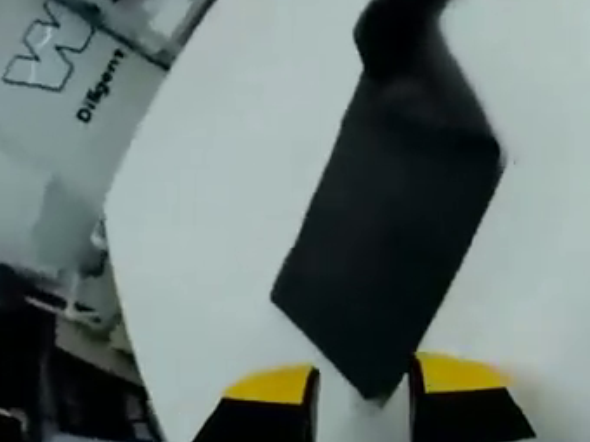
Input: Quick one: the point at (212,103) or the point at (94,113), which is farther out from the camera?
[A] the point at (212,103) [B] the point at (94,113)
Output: [B]
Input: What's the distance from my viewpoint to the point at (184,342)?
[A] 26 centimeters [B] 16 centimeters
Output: [A]
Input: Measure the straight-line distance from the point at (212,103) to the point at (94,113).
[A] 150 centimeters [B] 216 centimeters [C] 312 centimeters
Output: [B]
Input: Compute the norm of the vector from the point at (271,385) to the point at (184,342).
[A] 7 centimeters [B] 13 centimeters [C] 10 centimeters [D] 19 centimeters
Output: [D]
